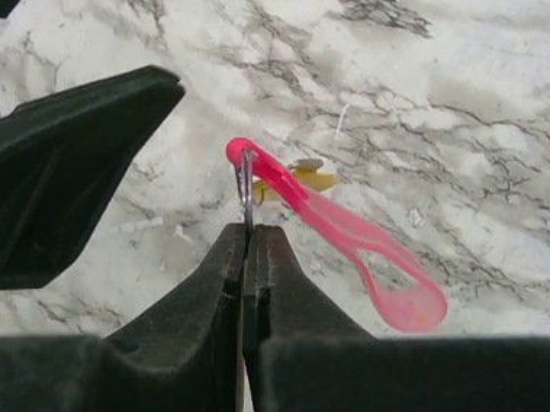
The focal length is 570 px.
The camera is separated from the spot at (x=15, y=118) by 15 centimetres.
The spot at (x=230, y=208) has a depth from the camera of 39 centimetres.
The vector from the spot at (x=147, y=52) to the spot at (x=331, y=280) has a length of 23 centimetres.
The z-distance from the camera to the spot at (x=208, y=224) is 39 centimetres.
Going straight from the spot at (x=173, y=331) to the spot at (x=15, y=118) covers 10 centimetres.
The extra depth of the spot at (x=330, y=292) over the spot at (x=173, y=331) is 27 centimetres.
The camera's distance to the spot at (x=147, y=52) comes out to 43 centimetres.
